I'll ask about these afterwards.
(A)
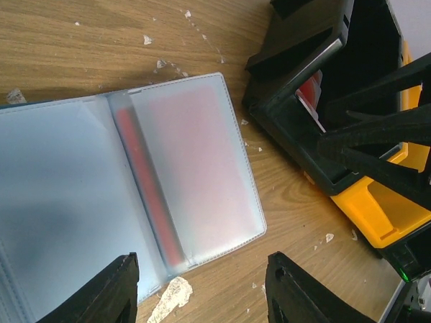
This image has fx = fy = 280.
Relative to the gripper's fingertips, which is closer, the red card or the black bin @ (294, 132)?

The red card

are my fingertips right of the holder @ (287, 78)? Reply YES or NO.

NO

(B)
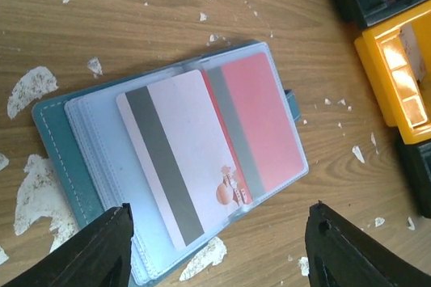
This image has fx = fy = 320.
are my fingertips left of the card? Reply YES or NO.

NO

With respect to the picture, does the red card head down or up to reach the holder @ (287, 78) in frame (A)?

Up

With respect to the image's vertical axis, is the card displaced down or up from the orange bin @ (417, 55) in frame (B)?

Down

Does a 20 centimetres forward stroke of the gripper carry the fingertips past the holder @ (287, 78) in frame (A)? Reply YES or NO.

YES

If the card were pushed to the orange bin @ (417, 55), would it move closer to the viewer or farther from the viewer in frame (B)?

Farther

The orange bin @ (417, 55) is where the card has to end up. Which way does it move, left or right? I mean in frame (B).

Right

